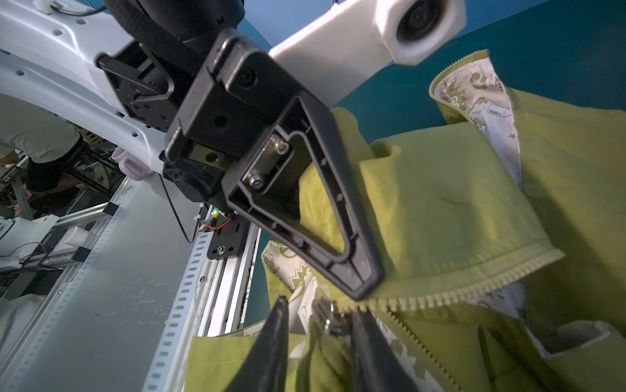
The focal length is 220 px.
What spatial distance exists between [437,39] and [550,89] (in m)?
0.33

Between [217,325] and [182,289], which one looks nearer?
[217,325]

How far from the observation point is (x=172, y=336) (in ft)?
1.05

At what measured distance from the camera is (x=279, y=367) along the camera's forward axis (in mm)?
63

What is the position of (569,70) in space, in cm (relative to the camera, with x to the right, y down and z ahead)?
(34.3, -14.0, 29.4)

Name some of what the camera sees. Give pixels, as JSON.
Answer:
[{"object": "small metal zipper slider", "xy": [330, 317]}]

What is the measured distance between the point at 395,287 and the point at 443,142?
81mm

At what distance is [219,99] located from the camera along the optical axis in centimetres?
9.2

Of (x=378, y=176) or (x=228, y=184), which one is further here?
(x=228, y=184)

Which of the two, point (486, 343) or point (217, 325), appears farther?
point (217, 325)

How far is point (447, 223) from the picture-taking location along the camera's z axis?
0.09 metres

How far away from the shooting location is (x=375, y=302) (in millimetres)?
76

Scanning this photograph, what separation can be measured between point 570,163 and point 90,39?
40.3cm

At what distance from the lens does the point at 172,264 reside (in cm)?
40.5

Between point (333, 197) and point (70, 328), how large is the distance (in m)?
0.65

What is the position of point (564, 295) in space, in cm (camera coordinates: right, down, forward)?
(18.6, 8.0, 16.3)

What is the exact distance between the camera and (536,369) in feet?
0.47

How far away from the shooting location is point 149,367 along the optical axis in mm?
309
